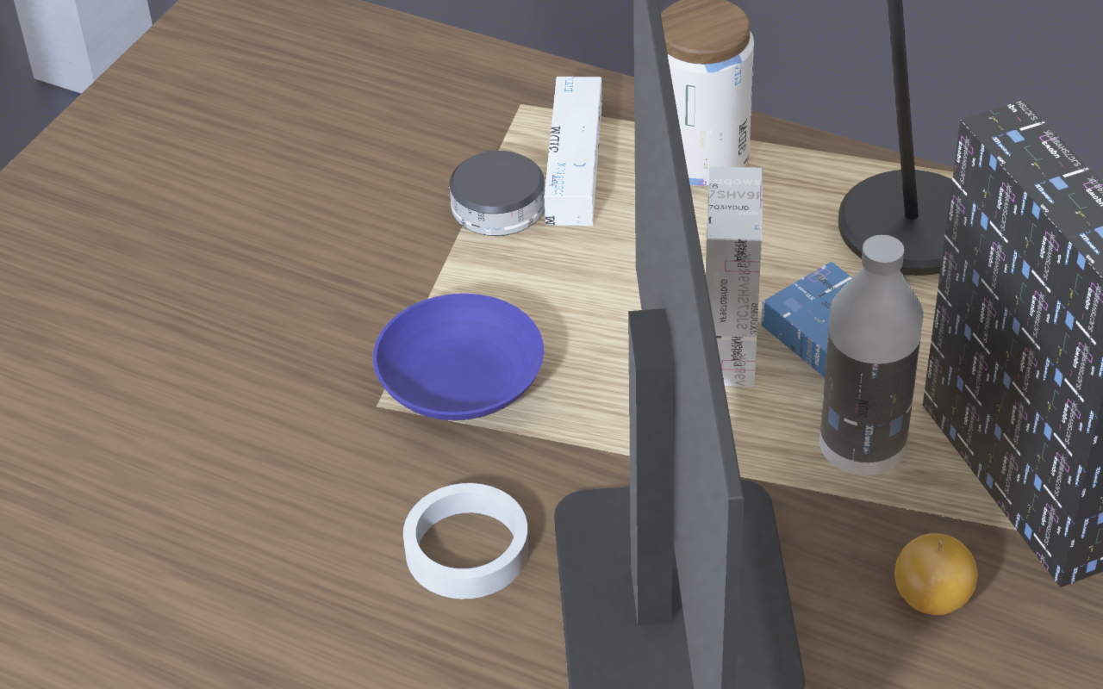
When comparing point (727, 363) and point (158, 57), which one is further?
point (158, 57)

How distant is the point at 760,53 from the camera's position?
3.21 m

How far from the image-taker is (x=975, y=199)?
59.77 inches

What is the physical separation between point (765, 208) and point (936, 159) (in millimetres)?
1194

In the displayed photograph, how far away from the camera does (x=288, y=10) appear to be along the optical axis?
83.85 inches

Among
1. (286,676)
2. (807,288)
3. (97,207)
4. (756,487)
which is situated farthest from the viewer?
(97,207)

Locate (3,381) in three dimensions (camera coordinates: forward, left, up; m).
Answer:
(1.770, 0.460, -0.031)

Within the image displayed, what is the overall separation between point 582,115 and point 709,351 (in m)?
0.80

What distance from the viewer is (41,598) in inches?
63.17

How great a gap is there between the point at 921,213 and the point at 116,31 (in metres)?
1.68

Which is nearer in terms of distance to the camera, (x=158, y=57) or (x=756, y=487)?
(x=756, y=487)

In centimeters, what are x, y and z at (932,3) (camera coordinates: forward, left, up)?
(328.6, -59.4, 53.1)

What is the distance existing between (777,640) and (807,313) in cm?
32.5

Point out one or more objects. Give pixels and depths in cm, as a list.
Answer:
- box (573,152): 190.3 cm

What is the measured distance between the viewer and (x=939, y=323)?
5.371 ft

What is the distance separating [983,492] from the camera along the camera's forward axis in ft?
5.41

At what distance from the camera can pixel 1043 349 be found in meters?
1.49

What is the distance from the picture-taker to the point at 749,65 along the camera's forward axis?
1843 mm
